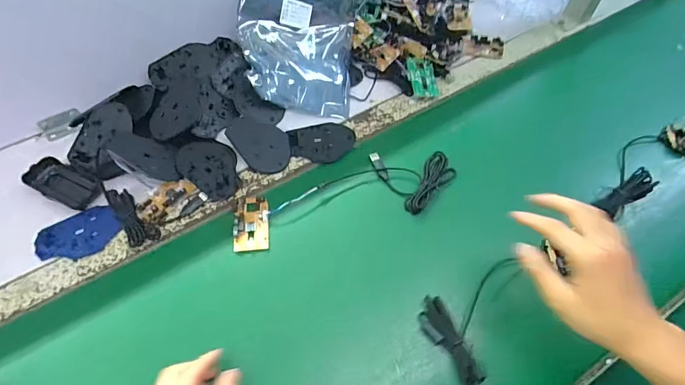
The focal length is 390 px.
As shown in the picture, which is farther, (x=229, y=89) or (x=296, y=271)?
(x=229, y=89)

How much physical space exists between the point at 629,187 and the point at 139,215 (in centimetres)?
68.7

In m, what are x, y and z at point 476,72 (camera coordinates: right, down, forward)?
(0.240, -0.215, 0.702)

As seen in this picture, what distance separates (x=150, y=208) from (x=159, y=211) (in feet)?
0.046

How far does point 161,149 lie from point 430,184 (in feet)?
1.314

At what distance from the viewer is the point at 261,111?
64.0cm

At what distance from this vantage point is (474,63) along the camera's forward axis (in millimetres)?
713

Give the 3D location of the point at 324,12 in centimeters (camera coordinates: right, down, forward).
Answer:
(-3.1, -32.3, 70.1)

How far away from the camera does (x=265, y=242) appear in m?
0.517

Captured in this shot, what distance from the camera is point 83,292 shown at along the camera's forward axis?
19.21 inches

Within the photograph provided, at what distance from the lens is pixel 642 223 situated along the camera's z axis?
21.83 inches

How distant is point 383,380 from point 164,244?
0.326 m

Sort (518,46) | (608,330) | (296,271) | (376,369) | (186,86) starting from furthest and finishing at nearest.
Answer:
(518,46), (186,86), (296,271), (376,369), (608,330)

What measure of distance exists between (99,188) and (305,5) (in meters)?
0.438

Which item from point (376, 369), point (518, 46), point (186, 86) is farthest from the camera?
point (518, 46)

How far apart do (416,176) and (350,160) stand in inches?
3.93

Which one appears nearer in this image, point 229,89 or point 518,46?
point 229,89

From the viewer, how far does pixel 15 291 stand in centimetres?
48.6

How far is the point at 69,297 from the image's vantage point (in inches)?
19.10

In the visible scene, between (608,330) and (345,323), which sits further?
(345,323)

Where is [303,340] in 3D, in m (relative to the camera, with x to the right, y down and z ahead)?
(-0.047, 0.177, 0.468)

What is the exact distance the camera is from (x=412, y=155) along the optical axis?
59.1 cm

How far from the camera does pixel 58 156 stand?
1.968 feet
